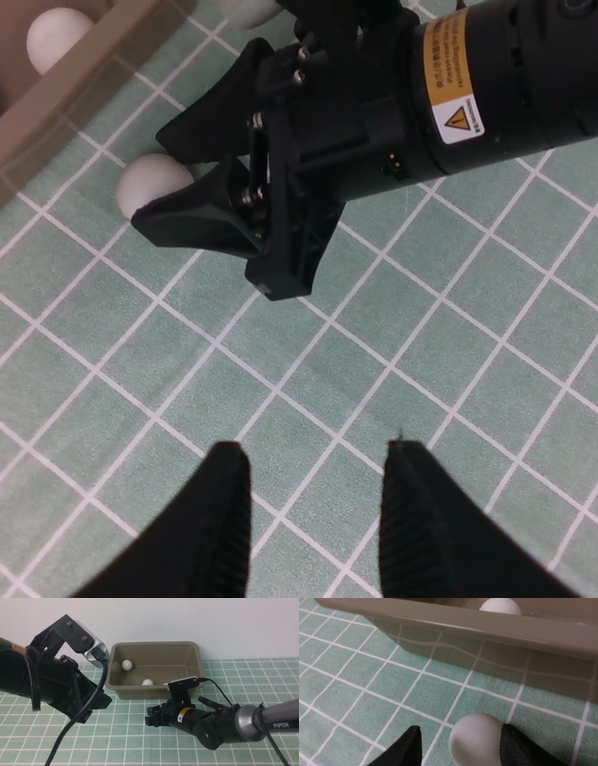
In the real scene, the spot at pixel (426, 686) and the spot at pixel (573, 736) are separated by 140 mm, point to point.
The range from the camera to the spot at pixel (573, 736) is 159 mm.
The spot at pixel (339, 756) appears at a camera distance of 207 mm.
